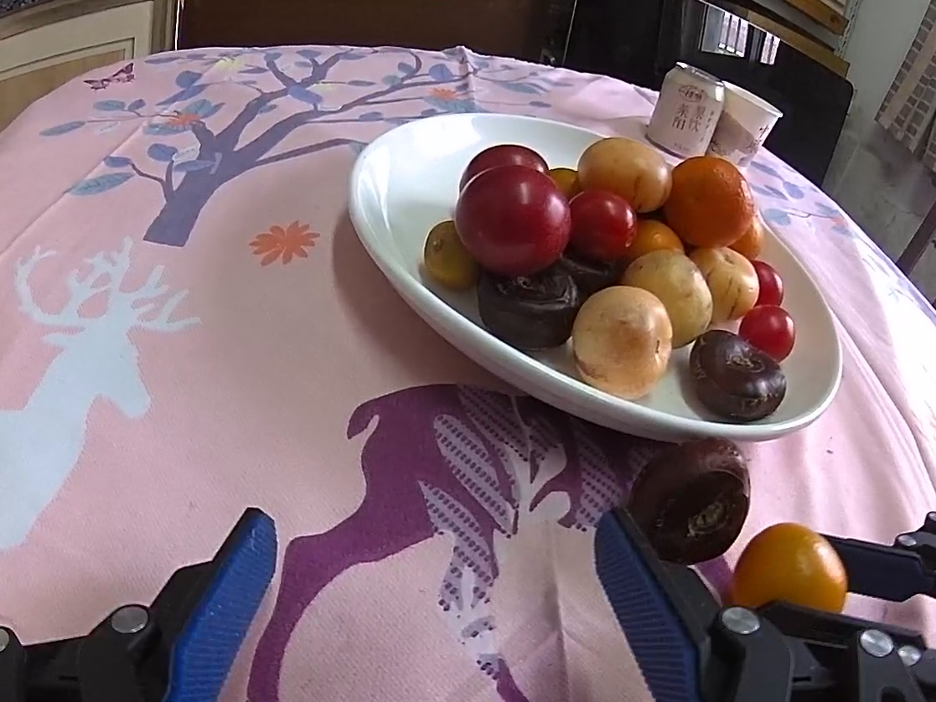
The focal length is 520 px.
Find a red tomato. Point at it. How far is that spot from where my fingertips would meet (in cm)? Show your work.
Where the fingertips would meet: at (433, 519), depth ≈ 13.1 cm
Red tomato: at (514, 220), depth ≈ 16.4 cm
Forward = object depth - fingertip depth = 16.4 - 13.1 = 3.3 cm
Right of the fingertips ≈ 2.7 cm
Down from the fingertips ≈ -8.9 cm
Total distance = sqrt(forward^2 + right^2 + down^2) = sqrt(3.3^2 + 2.7^2 + (-8.9)^2) = 9.9 cm
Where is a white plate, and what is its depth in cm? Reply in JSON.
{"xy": [406, 175], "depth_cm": 24.9}
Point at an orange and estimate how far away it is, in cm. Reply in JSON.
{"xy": [788, 560], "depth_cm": 11.7}
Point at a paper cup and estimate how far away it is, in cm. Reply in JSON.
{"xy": [746, 122], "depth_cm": 39.8}
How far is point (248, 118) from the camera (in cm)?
32.8
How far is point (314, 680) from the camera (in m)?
0.114
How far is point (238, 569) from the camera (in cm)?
9.3
